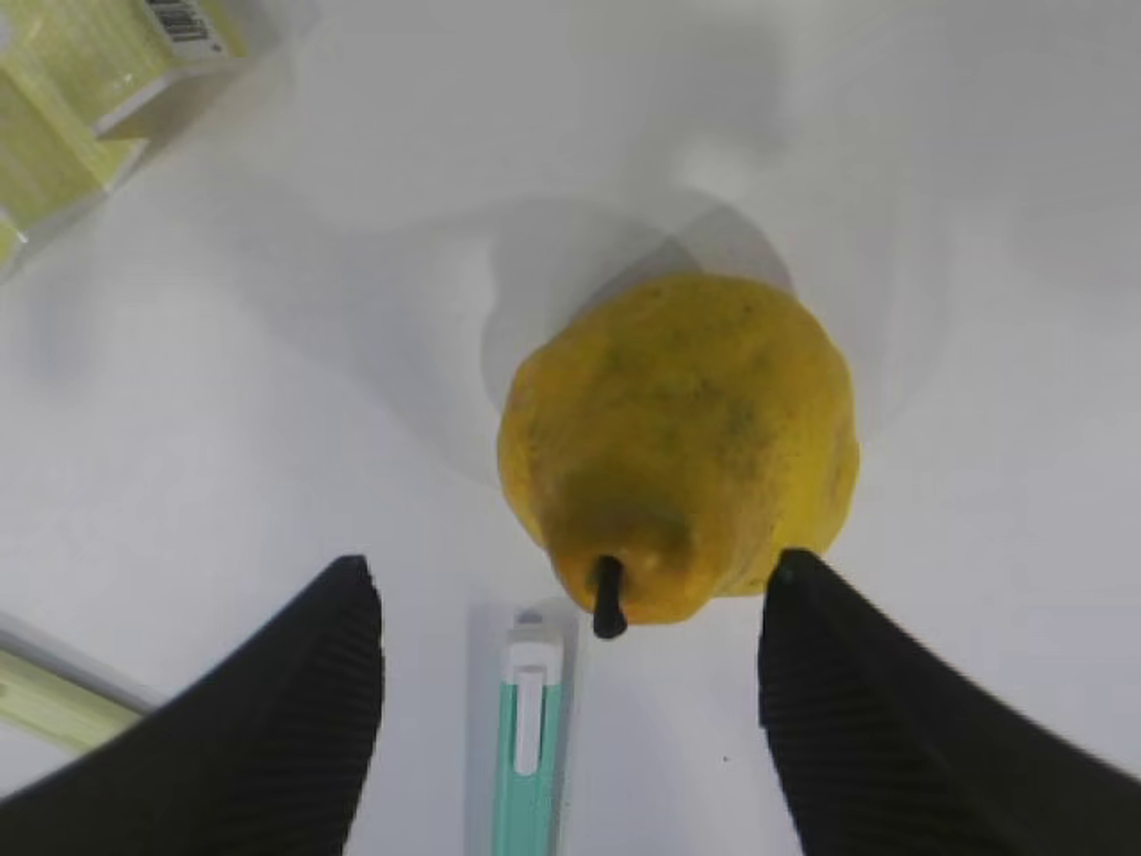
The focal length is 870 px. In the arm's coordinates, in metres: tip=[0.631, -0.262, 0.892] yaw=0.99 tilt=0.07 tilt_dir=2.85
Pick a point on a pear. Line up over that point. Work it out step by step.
Pear: at (681, 452)
Where the gripper would land: (565, 511)
Gap right in the picture ≈ 0.019 m
Gap up in the picture ≈ 0.007 m
Picture right, in the arm's axes = (cos(yaw), sin(yaw)) = (cos(0.99), sin(0.99)) = (0.549, 0.836)
Picture up, in the arm's axes = (-sin(yaw), cos(yaw)) = (-0.836, 0.549)
Move = gap right * picture right + gap up * picture up = 0.019 * (0.549, 0.836) + 0.007 * (-0.836, 0.549) = (0.005, 0.020) m
New position = tip + move = (0.631, -0.262) + (0.005, 0.020) = (0.636, -0.242) m
Length of the move = sqrt(0.005^2 + 0.020^2) = 0.021 m
Lined up before moving (within 0.02 m)? 0.021 >= 0.02, so no
